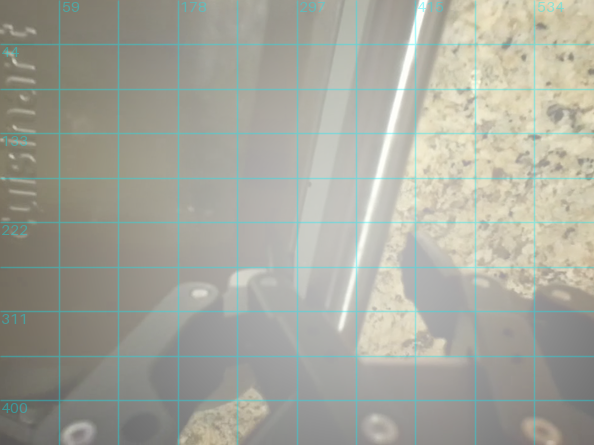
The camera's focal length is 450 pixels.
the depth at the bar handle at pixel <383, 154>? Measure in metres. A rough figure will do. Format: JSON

{"value_m": 0.12}

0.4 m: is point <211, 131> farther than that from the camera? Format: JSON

{"value": false}

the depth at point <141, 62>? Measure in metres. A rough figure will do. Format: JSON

{"value_m": 0.16}

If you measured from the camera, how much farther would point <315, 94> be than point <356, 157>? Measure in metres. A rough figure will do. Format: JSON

{"value_m": 0.06}

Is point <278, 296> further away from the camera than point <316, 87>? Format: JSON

{"value": false}

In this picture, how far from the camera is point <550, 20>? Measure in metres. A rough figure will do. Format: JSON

{"value_m": 0.31}

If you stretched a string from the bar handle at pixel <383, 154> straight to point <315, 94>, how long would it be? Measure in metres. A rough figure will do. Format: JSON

{"value_m": 0.07}

